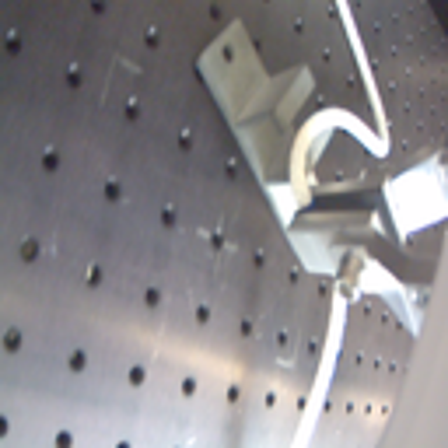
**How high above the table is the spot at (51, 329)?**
Measured up from the table, the spot at (51, 329) is at 0.000 m.

